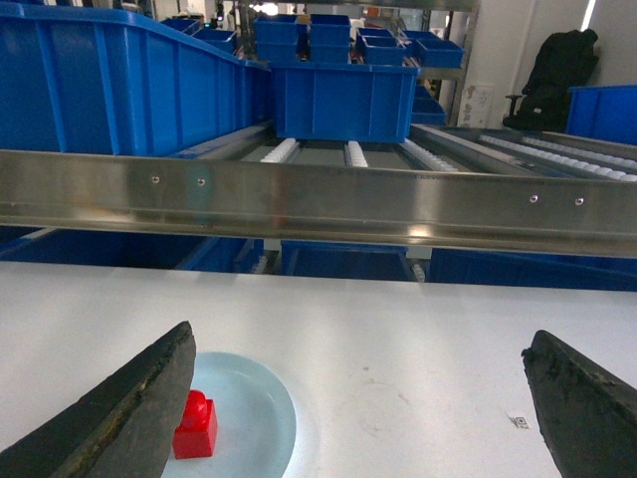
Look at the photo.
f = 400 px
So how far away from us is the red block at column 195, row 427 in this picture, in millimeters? 316 mm.
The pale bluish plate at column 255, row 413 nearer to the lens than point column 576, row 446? No.
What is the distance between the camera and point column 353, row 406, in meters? 0.392 m.
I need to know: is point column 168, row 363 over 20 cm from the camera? No.
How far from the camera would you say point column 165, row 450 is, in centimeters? 8.5 cm.
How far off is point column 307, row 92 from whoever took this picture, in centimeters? 91.8 cm.
